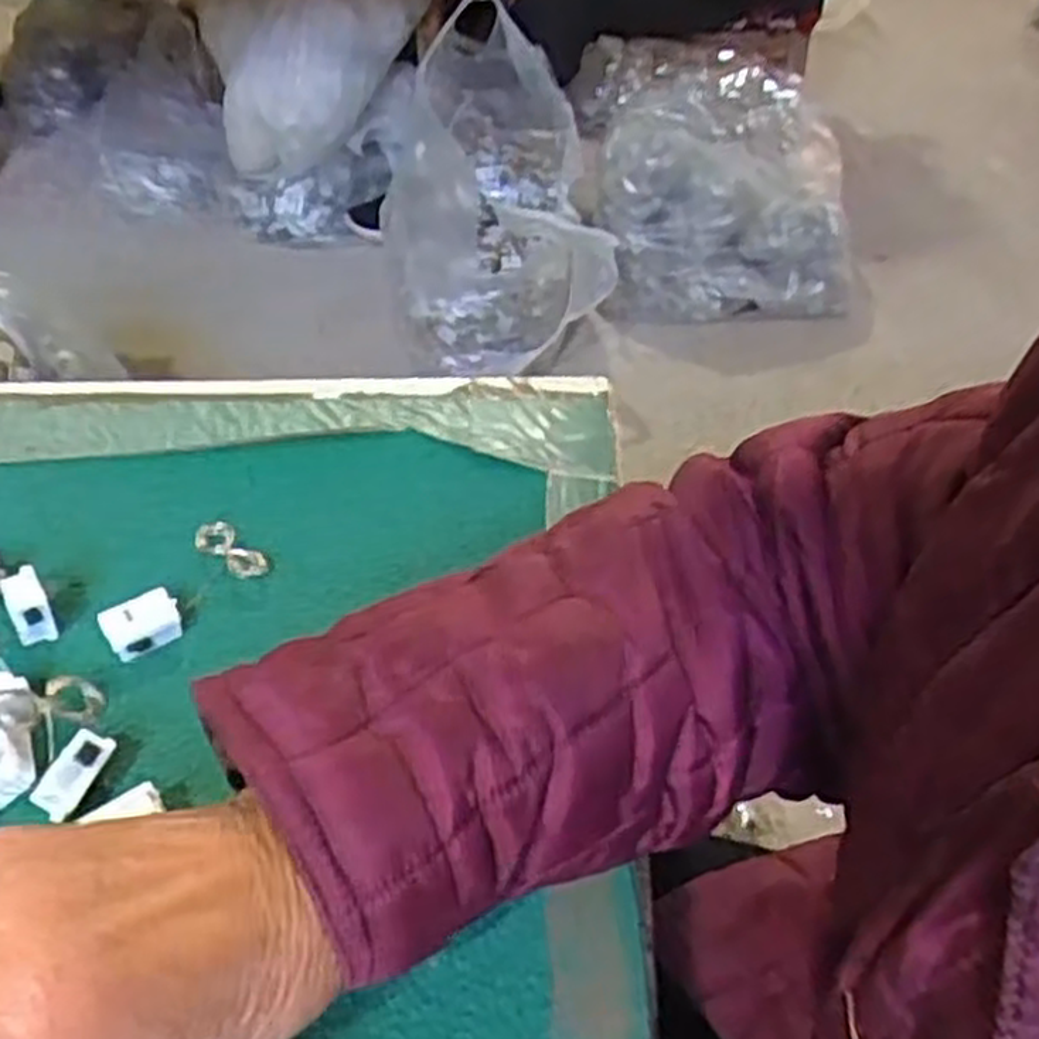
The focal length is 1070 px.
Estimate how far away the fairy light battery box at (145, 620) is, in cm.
41.4
